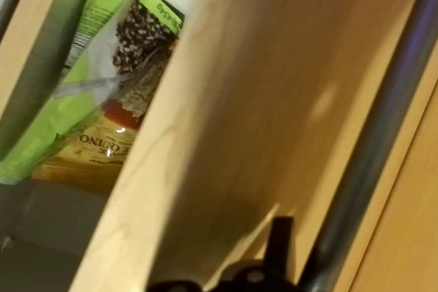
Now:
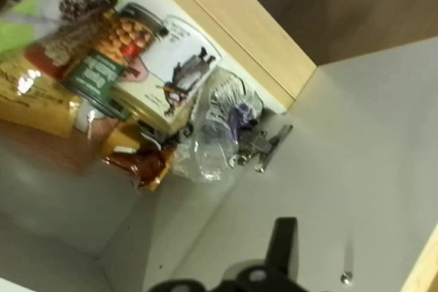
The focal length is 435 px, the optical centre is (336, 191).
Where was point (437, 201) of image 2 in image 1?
out of view
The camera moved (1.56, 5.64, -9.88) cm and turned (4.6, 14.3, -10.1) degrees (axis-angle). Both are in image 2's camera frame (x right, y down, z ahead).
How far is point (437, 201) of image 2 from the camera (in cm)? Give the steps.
In image 1: out of view, so can't triangulate
Depth by eye ≈ 24.9 cm
